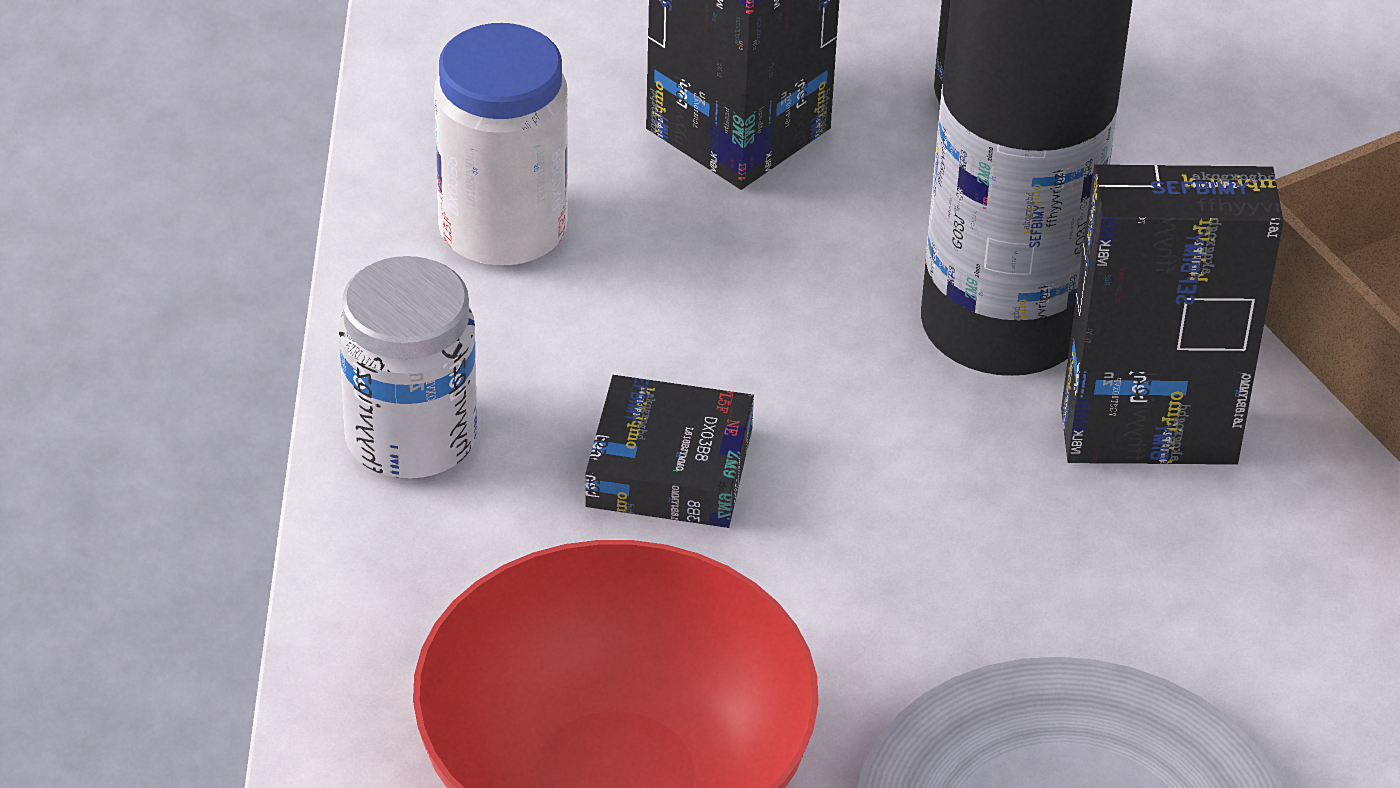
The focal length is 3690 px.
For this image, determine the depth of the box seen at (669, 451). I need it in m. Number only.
1.8
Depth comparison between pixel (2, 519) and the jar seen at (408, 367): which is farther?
pixel (2, 519)
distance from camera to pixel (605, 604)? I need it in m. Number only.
1.8
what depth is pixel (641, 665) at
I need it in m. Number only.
1.8
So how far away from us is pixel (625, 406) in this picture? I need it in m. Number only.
1.9
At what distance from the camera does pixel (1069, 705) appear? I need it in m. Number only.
1.7
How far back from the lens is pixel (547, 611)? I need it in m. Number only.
1.7
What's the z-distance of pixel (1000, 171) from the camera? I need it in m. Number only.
1.8
